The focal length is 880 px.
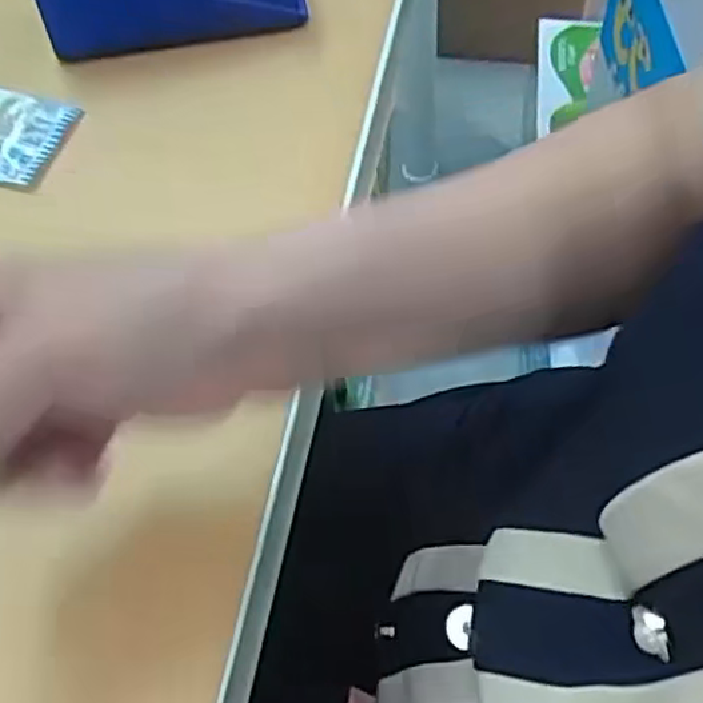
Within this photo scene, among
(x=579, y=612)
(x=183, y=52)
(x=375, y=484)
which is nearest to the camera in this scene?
(x=579, y=612)

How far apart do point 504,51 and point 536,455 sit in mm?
1182

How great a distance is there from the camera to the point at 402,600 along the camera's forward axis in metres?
0.450

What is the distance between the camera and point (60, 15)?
518 millimetres

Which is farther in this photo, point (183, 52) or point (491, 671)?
point (183, 52)

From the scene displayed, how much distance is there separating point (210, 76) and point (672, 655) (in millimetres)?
444

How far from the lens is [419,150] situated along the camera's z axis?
134.9 cm

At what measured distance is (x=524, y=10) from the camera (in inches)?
55.77

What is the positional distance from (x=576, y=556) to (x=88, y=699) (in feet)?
0.650

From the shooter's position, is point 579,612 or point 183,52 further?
point 183,52

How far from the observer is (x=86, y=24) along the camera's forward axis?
0.526m

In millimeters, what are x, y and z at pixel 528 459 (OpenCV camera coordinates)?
(97, 60, 475)

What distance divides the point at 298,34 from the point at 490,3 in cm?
92.4

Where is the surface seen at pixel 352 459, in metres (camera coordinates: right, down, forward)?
(0.001, 0.060, 0.481)

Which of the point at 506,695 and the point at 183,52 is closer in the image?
the point at 506,695

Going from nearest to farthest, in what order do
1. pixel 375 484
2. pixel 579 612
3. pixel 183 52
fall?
1. pixel 579 612
2. pixel 375 484
3. pixel 183 52

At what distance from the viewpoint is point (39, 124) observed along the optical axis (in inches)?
19.93

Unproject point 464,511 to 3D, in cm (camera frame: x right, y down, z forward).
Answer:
(6.3, 9.0, 48.4)

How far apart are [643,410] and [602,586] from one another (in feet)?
0.208

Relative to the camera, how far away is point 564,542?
1.070 ft

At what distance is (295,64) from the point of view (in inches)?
22.63

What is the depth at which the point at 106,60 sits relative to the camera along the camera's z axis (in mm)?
550

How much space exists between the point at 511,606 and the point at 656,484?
11.1 cm
